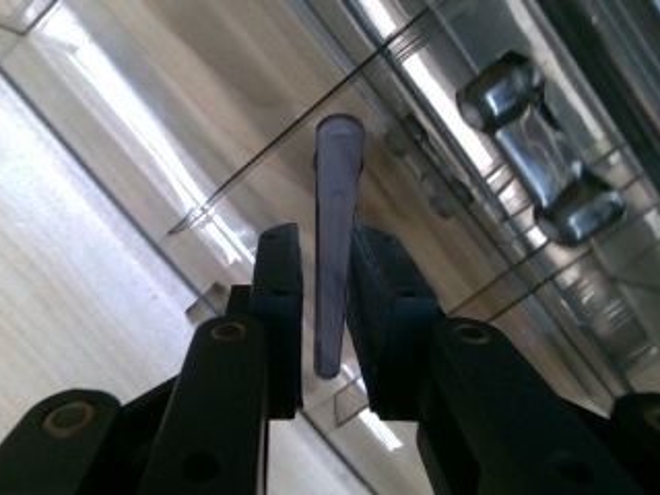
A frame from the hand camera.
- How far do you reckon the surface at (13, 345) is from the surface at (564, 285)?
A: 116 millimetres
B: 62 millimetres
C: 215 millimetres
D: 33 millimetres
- C
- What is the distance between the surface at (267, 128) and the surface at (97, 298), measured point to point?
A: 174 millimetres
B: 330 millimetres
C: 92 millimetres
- C
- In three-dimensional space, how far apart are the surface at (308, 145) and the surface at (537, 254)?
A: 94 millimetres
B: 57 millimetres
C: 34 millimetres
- A
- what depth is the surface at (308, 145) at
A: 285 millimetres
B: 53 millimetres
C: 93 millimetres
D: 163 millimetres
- D
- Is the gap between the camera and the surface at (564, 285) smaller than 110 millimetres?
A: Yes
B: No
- B
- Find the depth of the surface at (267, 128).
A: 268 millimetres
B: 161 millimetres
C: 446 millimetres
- B
